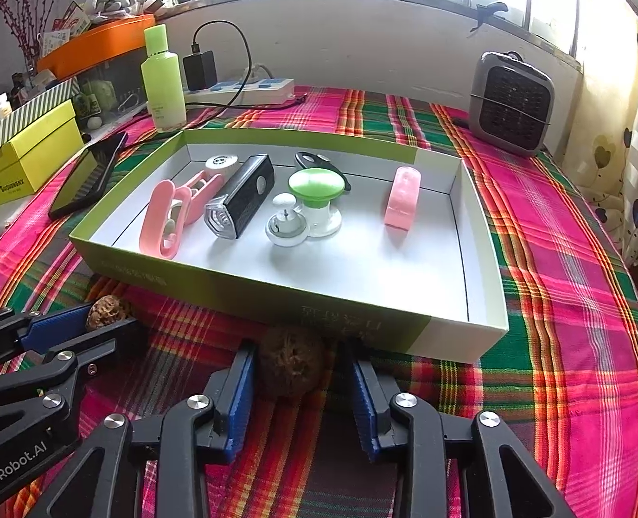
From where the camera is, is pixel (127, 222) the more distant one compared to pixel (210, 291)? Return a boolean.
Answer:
true
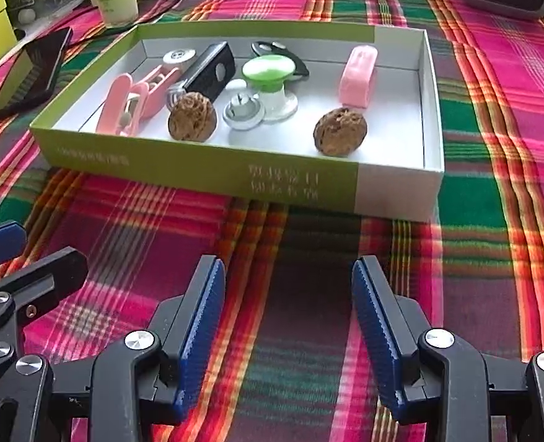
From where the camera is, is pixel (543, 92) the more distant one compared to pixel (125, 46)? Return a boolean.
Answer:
false
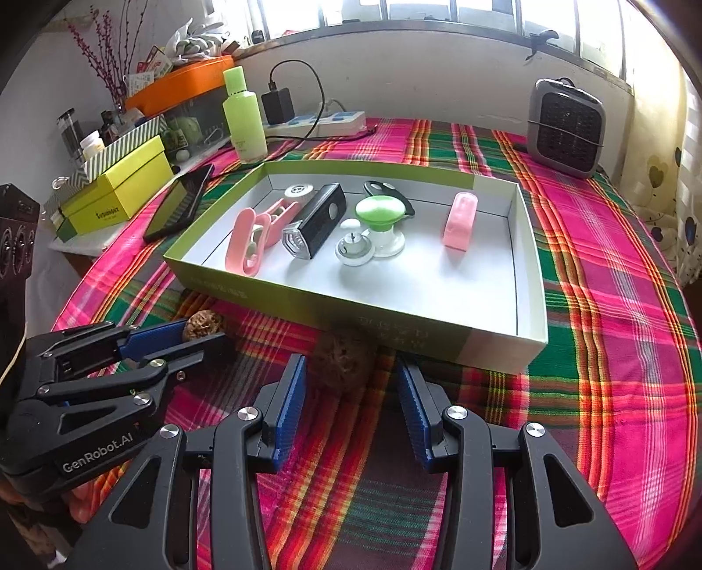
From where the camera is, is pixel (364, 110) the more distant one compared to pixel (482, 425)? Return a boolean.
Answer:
true
